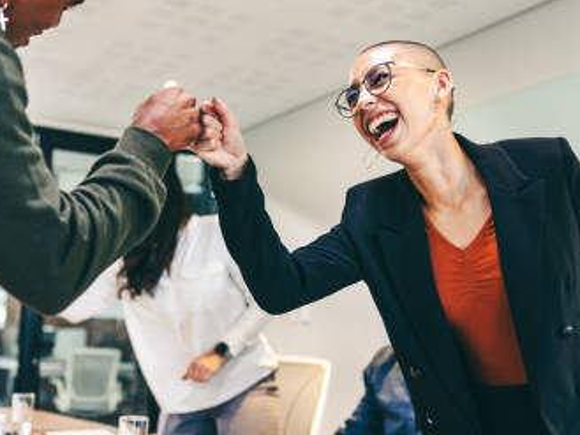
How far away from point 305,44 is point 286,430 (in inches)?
105

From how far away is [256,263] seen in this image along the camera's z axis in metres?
1.43

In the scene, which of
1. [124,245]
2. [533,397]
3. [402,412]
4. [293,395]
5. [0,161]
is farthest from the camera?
[293,395]

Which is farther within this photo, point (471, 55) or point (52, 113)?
point (52, 113)

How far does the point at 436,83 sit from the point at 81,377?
16.7 feet

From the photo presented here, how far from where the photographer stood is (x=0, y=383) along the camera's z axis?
5.63m

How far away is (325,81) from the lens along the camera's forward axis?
204 inches

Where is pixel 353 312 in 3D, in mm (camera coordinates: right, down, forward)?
(452, 678, 5046)

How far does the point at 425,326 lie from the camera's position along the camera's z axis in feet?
4.49

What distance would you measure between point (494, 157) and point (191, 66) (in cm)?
370

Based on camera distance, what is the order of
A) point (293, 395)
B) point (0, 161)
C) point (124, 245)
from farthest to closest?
1. point (293, 395)
2. point (124, 245)
3. point (0, 161)

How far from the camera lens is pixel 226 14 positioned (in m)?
4.12

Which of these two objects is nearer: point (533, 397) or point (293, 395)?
point (533, 397)

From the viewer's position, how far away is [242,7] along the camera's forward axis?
4021mm

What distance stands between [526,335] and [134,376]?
211 inches

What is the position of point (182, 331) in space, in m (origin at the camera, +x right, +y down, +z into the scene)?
(-0.42, 0.45, 2.77)

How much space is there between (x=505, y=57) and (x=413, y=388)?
127 inches

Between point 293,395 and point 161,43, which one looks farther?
point 161,43

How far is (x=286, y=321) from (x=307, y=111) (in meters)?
1.71

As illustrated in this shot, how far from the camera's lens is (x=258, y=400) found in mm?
2508

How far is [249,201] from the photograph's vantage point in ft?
4.65

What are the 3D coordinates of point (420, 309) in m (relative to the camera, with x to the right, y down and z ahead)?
(0.25, 0.18, 1.38)

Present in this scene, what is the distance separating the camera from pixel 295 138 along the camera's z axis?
5.83 m
